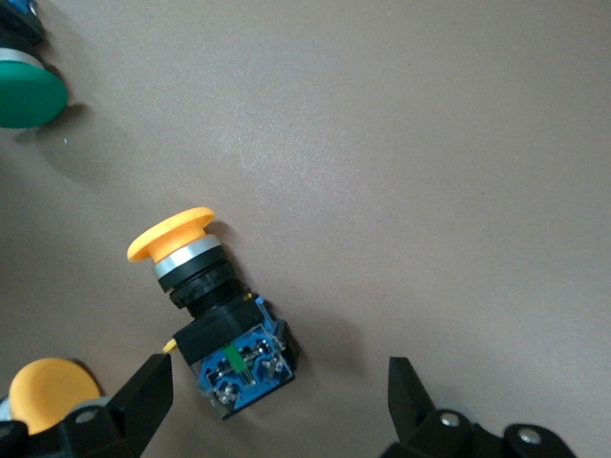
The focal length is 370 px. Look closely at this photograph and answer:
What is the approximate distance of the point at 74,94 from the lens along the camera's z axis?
176 mm

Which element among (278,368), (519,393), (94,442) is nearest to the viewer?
(94,442)

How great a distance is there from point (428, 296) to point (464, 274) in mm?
19

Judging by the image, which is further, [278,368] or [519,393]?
[519,393]

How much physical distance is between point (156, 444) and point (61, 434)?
3.03 inches

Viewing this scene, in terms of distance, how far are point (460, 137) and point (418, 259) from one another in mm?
59

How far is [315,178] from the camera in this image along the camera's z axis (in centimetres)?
16.9

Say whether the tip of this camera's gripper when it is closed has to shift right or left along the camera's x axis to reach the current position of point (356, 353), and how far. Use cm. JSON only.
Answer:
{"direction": "right", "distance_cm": 3.2}

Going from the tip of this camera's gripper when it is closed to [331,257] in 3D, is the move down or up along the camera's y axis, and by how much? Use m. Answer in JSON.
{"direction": "up", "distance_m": 0.048}

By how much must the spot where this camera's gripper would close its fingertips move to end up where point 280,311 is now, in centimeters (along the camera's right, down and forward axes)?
(-0.2, -2.3, 0.2)

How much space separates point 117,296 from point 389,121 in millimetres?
149

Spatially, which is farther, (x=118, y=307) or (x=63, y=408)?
(x=118, y=307)

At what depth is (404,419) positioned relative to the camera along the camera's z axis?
0.124 meters

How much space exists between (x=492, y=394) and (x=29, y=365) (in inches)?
7.66

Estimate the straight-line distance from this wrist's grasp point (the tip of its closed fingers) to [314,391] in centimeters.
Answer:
1.8

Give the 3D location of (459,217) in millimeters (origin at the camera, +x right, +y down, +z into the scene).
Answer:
(68, -6, 166)

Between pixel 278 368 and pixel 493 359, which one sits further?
pixel 493 359

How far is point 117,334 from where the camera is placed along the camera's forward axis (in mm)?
168

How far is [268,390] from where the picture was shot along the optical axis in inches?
5.49

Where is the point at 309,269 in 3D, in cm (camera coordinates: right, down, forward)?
(0.1, 1.8, 16.7)

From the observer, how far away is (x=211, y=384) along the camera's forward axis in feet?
0.456

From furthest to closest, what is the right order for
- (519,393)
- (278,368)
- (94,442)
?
(519,393), (278,368), (94,442)

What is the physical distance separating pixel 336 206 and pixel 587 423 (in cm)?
14.3

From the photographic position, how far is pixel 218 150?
6.76 inches

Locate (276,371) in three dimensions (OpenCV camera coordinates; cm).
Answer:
(-1.2, 5.4, 14.0)

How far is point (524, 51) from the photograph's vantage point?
0.170 metres

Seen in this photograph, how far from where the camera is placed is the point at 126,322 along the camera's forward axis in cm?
16.8
